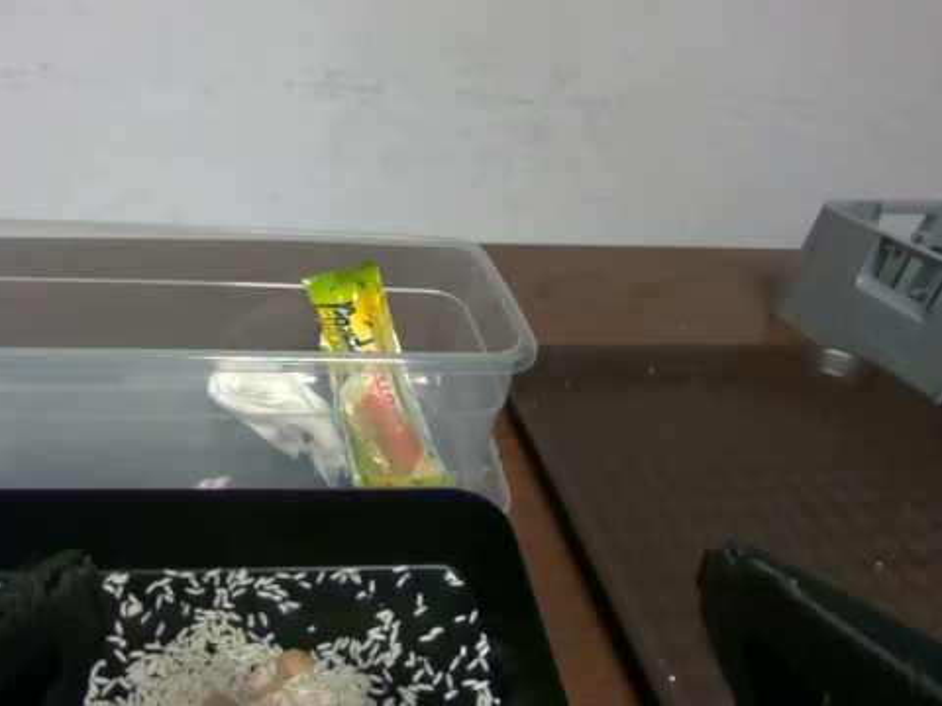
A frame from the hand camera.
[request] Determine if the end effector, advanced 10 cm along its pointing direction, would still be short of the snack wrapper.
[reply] yes
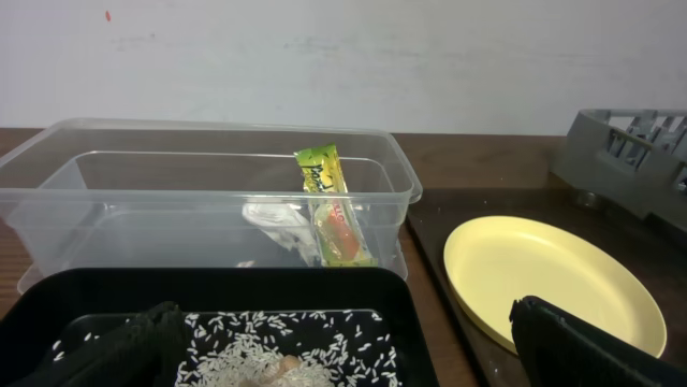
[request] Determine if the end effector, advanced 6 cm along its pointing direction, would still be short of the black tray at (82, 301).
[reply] yes
